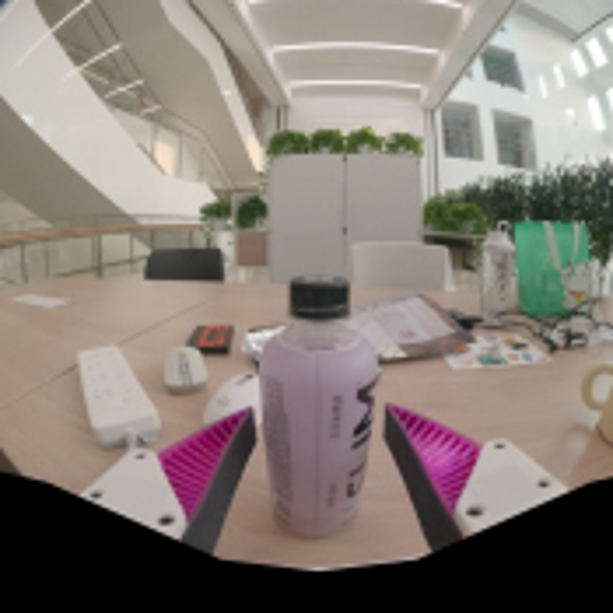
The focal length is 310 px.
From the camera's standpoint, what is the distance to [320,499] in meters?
0.13

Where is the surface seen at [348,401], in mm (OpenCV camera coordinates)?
(17, 39, 122)

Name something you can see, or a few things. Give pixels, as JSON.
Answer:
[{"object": "clear bottle", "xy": [320, 415]}, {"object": "white box", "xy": [113, 397]}, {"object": "pale table", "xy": [33, 352]}, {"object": "green container", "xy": [548, 267]}]

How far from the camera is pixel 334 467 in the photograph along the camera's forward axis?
0.421 ft

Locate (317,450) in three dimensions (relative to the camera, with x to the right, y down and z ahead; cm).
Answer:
(0.4, 6.4, 12.5)

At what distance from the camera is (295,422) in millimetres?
124

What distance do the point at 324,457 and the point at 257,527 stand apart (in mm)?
86

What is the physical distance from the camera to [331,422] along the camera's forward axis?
0.12 m

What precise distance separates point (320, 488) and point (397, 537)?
0.229ft

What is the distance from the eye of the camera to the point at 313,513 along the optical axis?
136mm

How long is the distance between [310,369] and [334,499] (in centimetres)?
7.7

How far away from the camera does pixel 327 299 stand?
12.3 centimetres

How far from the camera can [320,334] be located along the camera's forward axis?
126 millimetres

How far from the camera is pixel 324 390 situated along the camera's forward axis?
4.65 inches
